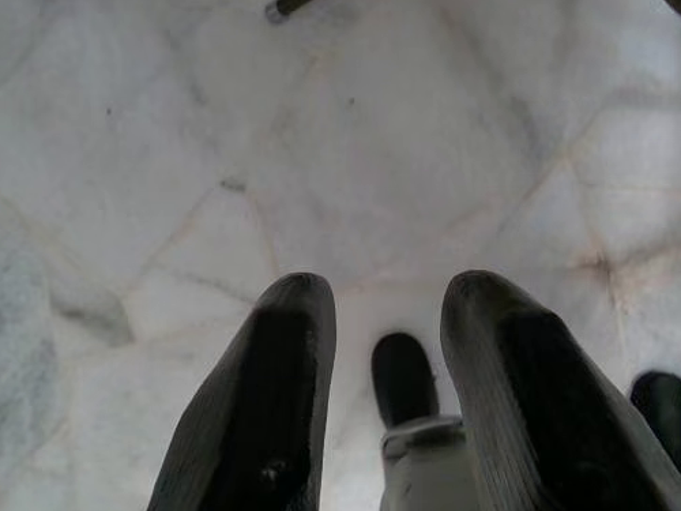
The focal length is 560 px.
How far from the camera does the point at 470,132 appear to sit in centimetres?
69.3

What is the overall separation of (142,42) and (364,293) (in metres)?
0.450

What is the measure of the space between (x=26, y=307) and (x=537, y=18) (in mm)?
759

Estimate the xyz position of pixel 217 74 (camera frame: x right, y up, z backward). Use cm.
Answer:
(-16.2, 23.8, -72.6)

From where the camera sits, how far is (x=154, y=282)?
712mm

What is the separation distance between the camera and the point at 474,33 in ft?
2.305

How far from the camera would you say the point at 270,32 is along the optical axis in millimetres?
723

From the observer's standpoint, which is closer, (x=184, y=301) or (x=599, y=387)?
(x=599, y=387)

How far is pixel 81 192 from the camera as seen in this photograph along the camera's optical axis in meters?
0.732

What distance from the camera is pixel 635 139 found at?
2.221 feet

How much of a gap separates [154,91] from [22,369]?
15.79 inches

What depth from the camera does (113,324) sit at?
71.3 centimetres

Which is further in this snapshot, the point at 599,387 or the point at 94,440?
the point at 94,440

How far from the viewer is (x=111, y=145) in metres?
0.734

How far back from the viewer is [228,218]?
2.327 feet

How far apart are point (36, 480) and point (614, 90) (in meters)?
0.884

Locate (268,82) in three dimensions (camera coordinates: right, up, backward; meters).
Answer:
(-0.093, 0.225, -0.718)

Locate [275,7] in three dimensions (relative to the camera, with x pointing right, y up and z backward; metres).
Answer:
(-0.082, 0.314, -0.698)

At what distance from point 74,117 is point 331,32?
364 millimetres

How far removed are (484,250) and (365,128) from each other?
0.213m

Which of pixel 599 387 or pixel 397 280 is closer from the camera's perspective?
pixel 599 387
